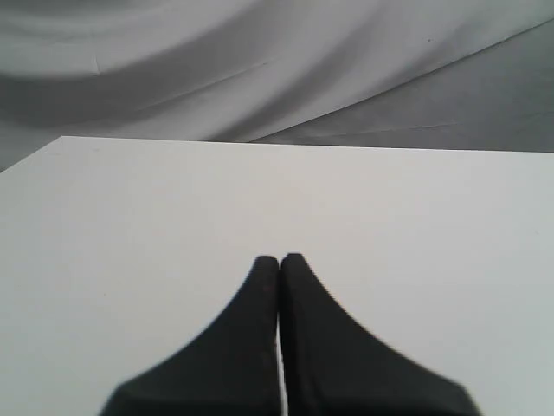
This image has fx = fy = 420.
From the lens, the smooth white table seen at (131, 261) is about forty-eight centimetres away.
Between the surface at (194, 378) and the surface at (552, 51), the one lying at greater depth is the surface at (552, 51).
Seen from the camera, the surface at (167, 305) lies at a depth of forty-two centimetres.
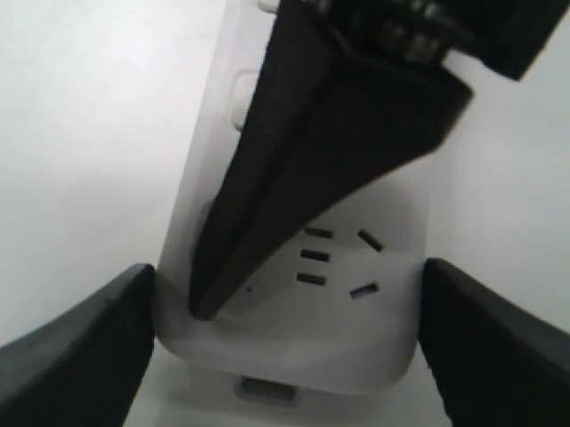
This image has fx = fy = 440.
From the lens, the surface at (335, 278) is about eleven centimetres away.
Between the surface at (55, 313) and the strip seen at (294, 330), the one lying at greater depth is the surface at (55, 313).
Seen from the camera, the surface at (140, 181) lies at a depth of fifteen centimetres.
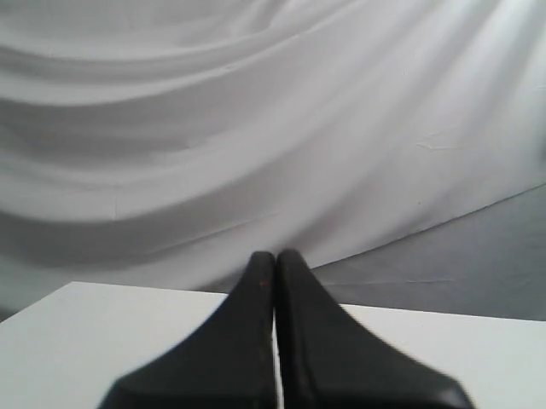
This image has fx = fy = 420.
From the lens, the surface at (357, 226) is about one hundred twenty-five centimetres away.
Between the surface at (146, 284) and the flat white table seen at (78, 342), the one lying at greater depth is the surface at (146, 284).
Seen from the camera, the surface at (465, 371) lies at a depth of fifty-five centimetres.
